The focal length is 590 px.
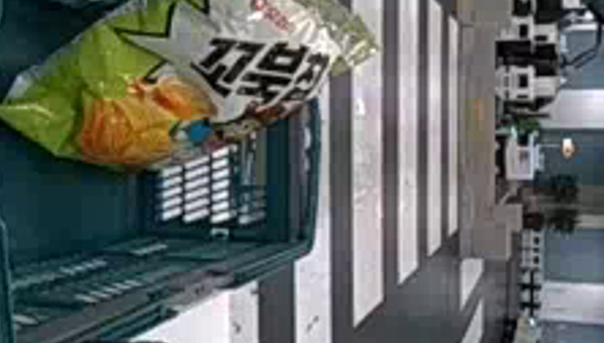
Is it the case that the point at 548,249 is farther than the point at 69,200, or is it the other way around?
the point at 548,249

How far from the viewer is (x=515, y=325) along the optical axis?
1226.3cm

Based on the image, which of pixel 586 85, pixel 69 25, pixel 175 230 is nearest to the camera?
pixel 69 25

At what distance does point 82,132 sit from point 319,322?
2584mm

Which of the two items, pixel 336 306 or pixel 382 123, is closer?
pixel 336 306

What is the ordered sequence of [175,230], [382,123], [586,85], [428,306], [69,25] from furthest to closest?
[586,85]
[428,306]
[382,123]
[175,230]
[69,25]

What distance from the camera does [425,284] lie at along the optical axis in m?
4.953

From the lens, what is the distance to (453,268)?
6118 millimetres

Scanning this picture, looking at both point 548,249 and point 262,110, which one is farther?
point 548,249

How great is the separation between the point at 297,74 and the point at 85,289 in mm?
190

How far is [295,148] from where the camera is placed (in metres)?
0.486

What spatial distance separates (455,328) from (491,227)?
120.5 cm

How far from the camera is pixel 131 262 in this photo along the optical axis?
434 mm

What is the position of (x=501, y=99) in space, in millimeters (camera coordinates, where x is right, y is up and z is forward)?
(3091, 1114, 8749)

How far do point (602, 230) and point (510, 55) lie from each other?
244.45 inches

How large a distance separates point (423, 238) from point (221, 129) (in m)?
4.570

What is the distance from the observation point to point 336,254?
304.8 cm

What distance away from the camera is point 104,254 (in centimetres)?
47.0

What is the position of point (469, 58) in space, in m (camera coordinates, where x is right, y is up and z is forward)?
(1.958, 1.321, 6.663)

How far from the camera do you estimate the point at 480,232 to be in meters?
6.586

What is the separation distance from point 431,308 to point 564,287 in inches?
369.65

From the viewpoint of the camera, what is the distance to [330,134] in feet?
9.615

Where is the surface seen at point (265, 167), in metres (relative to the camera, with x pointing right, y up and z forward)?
(-0.028, 0.004, 0.508)
